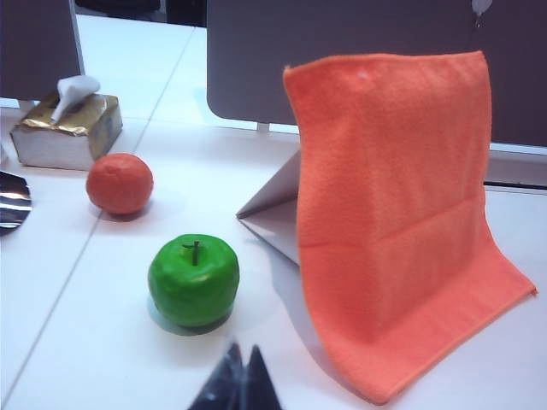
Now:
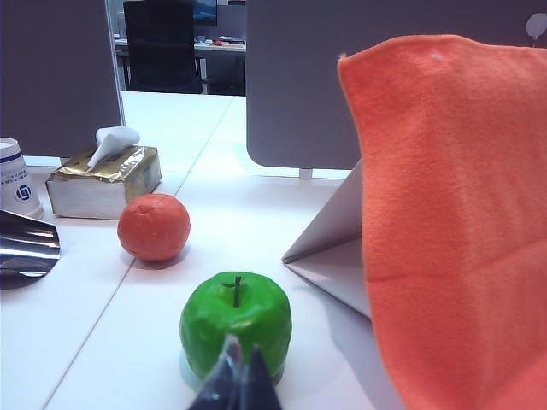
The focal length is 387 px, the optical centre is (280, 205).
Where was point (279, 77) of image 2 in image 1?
[239, 33]
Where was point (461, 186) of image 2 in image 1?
[374, 179]
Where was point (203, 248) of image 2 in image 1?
[166, 201]
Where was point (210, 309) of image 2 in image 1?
[173, 267]
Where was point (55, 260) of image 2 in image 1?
[28, 212]
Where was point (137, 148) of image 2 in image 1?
[97, 97]
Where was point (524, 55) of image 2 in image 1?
[442, 64]
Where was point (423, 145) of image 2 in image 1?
[346, 147]
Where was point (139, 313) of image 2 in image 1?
[111, 262]
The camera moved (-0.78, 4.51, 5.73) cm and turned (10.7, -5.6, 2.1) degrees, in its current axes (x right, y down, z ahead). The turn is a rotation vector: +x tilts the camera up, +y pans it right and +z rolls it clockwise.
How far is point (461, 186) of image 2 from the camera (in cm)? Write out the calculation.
Match in image 1: (374, 179)
Lens distortion: small
With the camera's turn undone = (374, 179) rotated by (-10.7, 5.6, -2.1) degrees = (416, 248)
Disparity in y = 248 − 186 = 62 px
Pixels from centre = 248 − 205 = 43 px
Depth = (focal length × move down − pixels from centre × move ahead) / disparity = (387 × 4.51 − 43 × 5.73) / 62 = (1745.37 − 246.39) / 62 = 1498.98 / 62 = 24.2 cm
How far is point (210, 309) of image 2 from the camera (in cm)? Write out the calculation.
Match in image 1: (173, 267)
Lens distortion: small
With the camera's turn undone = (173, 267) rotated by (-10.7, 5.6, -2.1) degrees = (212, 345)
Disparity in y = 345 − 309 = 36 px
Pixels from centre = 345 − 205 = 140 px
Depth = (focal length × move down − pixels from centre × move ahead) / disparity = (387 × 4.51 − 140 × 5.73) / 36 = (1745.37 − 802.2) / 36 = 943.17 / 36 = 26.2 cm
